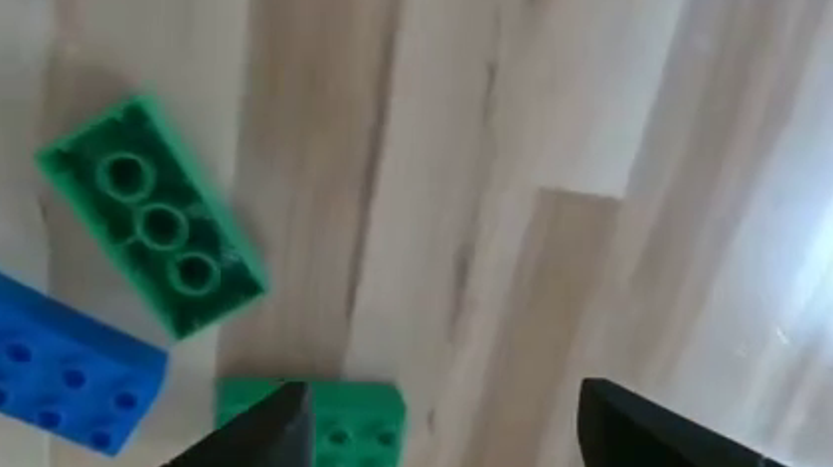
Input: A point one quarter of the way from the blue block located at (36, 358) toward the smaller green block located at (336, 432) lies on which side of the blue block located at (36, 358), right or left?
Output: right
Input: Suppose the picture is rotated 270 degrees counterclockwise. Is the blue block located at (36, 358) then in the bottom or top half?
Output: top
